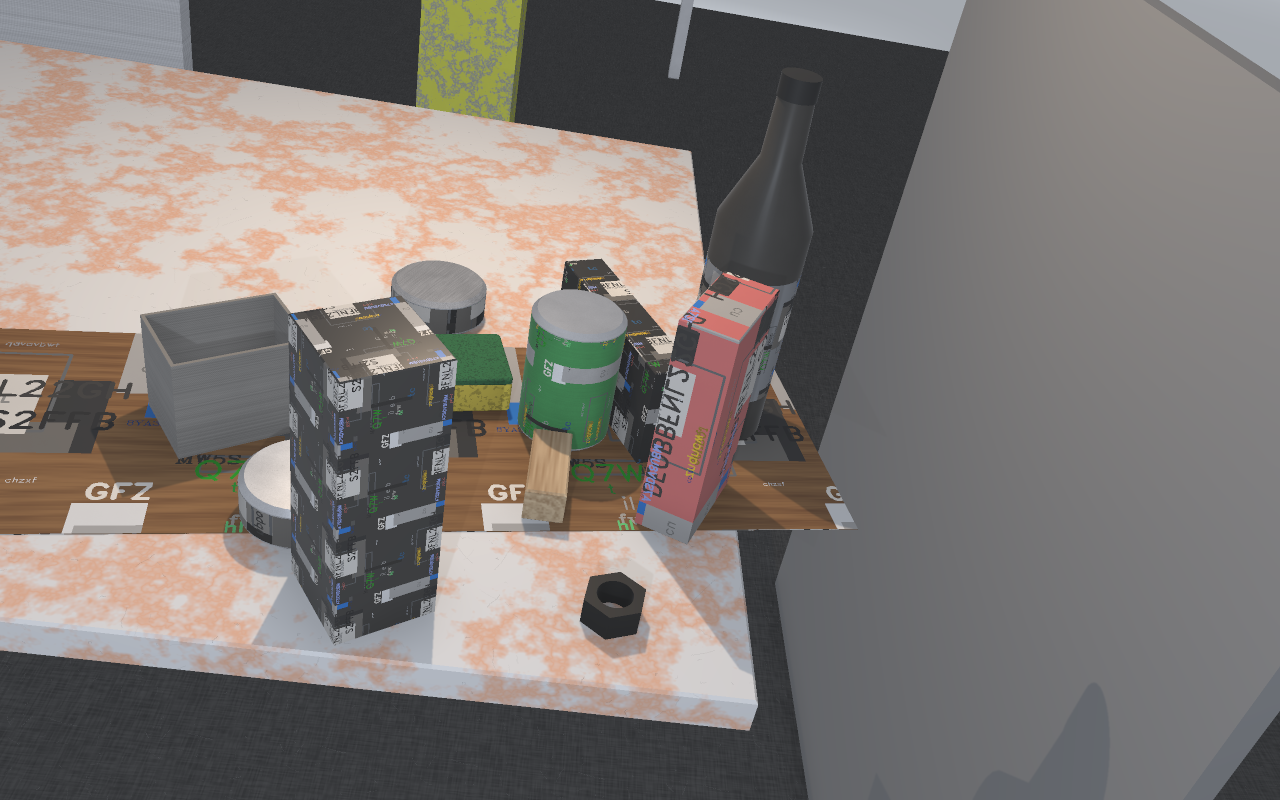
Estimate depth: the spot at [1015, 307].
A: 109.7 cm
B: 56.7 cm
A: 109.7 cm
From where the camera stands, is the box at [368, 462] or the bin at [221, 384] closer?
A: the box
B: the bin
A: the box
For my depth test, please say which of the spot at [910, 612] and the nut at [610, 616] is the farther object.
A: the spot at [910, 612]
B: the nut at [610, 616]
A: the spot at [910, 612]
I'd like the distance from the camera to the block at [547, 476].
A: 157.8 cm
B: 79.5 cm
B: 79.5 cm
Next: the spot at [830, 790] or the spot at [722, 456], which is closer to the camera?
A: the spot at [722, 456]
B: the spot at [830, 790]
A: the spot at [722, 456]
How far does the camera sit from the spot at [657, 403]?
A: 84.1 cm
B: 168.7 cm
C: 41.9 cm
A: 84.1 cm
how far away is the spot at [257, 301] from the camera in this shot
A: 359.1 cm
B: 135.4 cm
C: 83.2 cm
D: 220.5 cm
C: 83.2 cm
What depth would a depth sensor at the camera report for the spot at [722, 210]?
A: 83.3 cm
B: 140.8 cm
A: 83.3 cm
